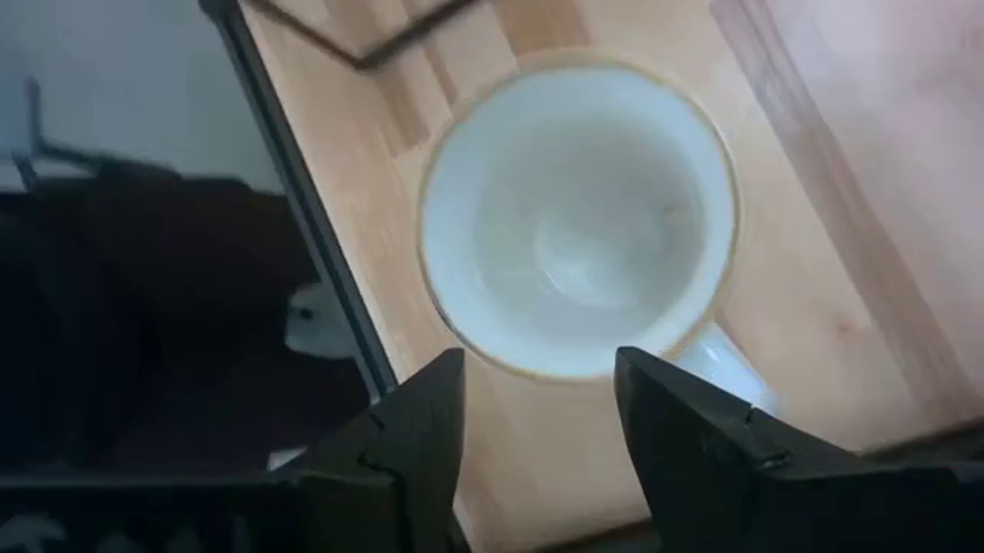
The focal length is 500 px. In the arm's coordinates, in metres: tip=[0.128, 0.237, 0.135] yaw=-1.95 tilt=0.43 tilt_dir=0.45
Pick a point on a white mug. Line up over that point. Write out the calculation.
White mug: pixel (581, 214)
Where the gripper would land: (611, 294)
Gap right in the picture ≈ -0.015 m
Gap up in the picture ≈ 0.041 m
Picture right, in the arm's axes = (cos(yaw), sin(yaw)) = (cos(-1.95), sin(-1.95)) = (-0.370, -0.929)
Picture up, in the arm's axes = (-sin(yaw), cos(yaw)) = (0.929, -0.370)
Move = gap right · picture right + gap up · picture up = -0.015 · (-0.370, -0.929) + 0.041 · (0.929, -0.370) = (0.044, -0.001) m
New position = tip + move = (0.128, 0.237) + (0.044, -0.001) = (0.172, 0.236) m
Length of the move = √(0.044² + (-0.001)²) = 0.044 m
Lined up to begin with (within 0.02 m)? 0.044 ≥ 0.02, so no
